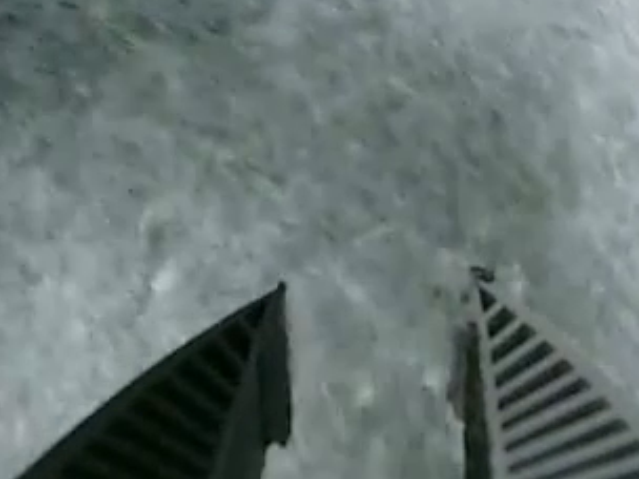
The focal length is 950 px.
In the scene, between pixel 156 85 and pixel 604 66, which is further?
pixel 604 66

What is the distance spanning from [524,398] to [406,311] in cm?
9.1

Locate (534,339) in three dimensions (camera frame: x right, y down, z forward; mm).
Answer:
(27, 13, 121)

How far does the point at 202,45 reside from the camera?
7.57 inches

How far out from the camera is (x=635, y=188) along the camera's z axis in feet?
0.765

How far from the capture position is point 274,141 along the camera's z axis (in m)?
0.196

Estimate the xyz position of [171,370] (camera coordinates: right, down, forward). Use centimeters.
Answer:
(-1.8, 1.6, 11.5)

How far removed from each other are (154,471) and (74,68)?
104mm

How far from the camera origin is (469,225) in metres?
0.212

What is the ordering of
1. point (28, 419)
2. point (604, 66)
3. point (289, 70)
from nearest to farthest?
point (28, 419), point (289, 70), point (604, 66)

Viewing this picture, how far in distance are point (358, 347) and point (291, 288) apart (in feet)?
0.063

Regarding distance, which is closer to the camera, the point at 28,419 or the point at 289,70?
the point at 28,419

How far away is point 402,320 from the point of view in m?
0.202

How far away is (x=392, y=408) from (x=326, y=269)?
0.032 meters

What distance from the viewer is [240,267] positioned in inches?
7.45

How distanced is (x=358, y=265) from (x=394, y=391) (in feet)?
0.089

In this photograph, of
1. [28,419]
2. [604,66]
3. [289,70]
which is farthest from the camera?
[604,66]

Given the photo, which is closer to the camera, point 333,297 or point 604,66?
point 333,297

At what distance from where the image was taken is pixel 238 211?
0.191 metres

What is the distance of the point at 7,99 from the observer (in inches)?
6.90

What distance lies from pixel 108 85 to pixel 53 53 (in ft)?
0.038

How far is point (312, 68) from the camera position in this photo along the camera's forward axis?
20.2cm

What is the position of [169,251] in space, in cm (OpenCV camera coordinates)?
(-2.9, 0.2, 18.4)
